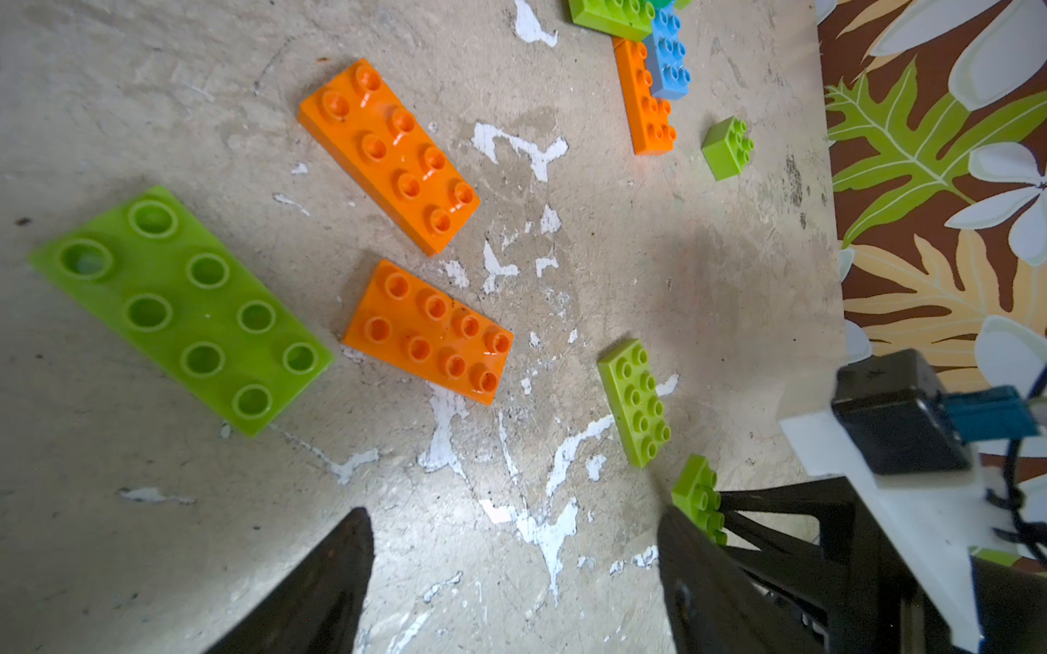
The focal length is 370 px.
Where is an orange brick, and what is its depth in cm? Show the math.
Pixel: (354, 116)
Edge pixels: (361, 186), (423, 129)
Size in the image = √((423 − 361)² + (186 − 129)²) = 84 px
True size ≈ 3.2 cm
Distance from the camera = focal length × true size / size in the image = 370 × 3.2 / 84 = 14.1 cm
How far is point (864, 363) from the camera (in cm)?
14.3
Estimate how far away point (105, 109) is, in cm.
10.0
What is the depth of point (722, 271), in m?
0.305
